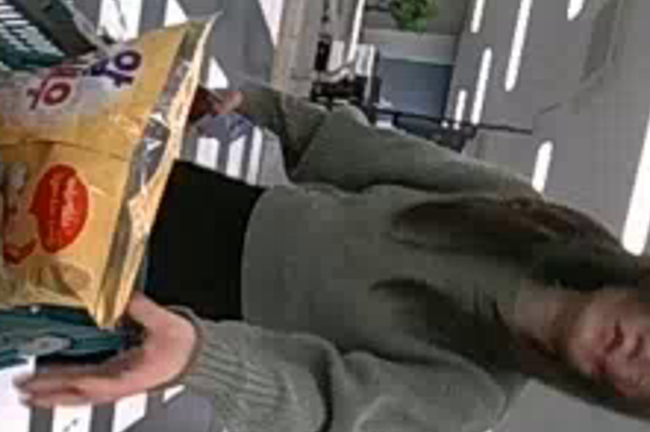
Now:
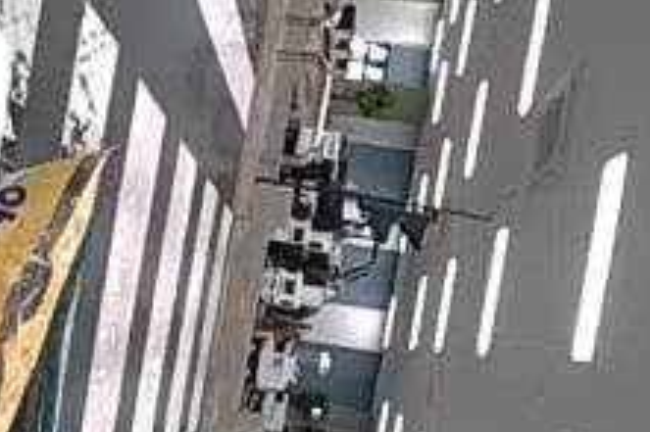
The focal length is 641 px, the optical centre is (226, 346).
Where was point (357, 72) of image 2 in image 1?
out of view
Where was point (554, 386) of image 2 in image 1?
hidden
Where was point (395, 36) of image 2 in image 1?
out of view
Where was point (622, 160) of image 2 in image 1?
out of view
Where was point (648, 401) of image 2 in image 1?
out of view
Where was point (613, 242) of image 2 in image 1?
out of view
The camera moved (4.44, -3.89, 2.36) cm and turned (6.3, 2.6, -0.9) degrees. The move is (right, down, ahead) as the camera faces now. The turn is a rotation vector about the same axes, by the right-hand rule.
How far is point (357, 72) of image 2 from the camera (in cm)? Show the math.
In image 1: out of view, so can't triangulate
Estimated depth ~ 1412.6 cm
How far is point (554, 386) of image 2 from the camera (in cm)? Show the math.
In image 1: hidden, so can't triangulate
Estimated depth ~ 435.1 cm
